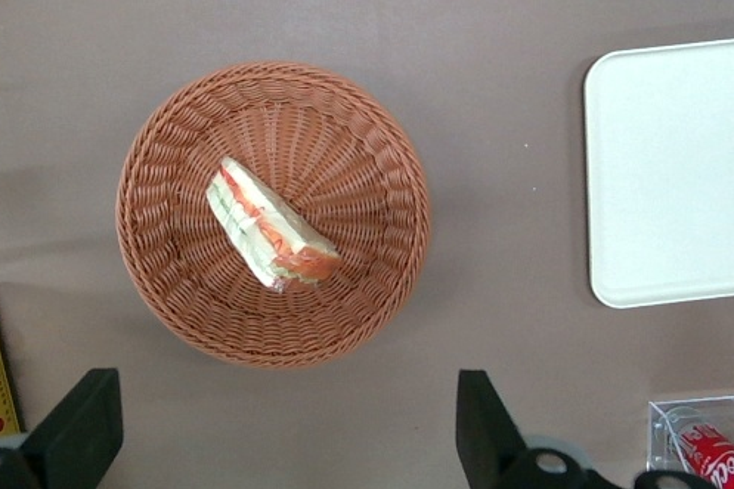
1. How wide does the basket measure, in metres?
~0.293 meters
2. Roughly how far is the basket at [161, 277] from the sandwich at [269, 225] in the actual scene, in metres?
~0.149 meters
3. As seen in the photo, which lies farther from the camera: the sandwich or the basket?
the basket
